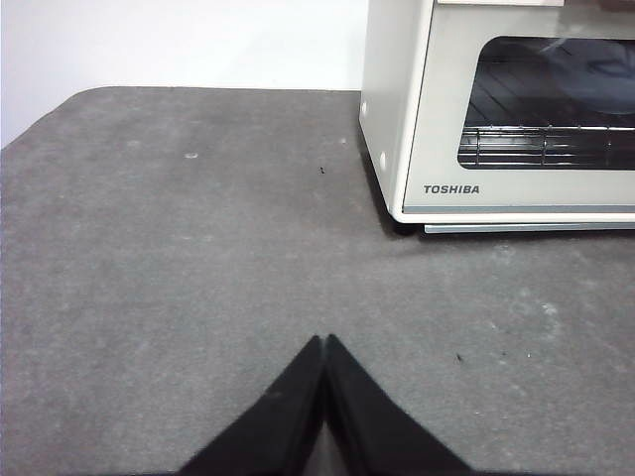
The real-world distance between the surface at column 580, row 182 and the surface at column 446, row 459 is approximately 33.1 centimeters.
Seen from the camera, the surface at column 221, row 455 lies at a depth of 7.1 centimeters.
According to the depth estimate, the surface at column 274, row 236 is 37.3 centimeters from the camera.
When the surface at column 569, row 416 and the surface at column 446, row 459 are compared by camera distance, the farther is the surface at column 569, row 416.
